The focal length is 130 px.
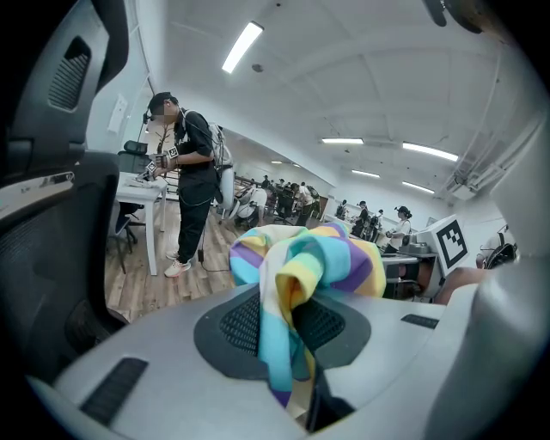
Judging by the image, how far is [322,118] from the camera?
10.758ft

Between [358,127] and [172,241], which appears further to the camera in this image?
[358,127]

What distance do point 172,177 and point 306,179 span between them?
15.368 ft

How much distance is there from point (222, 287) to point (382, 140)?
5.048 meters

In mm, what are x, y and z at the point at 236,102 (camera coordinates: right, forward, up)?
(-1035, 2628, 3023)

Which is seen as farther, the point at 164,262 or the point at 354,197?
the point at 354,197

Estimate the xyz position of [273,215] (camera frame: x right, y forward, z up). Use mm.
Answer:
(-84, 3718, 104)

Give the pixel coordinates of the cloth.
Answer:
[303, 268]

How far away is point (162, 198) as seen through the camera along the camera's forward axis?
136.1cm

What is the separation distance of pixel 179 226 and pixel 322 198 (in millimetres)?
5306

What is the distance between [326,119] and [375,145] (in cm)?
179.2

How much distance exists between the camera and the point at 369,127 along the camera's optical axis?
2774 mm

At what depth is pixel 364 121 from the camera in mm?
2648

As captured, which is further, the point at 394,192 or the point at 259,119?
the point at 394,192

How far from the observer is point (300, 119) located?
12.335ft

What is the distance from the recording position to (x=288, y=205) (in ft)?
11.164

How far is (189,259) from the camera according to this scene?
110.5cm

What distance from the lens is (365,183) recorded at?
4.796m
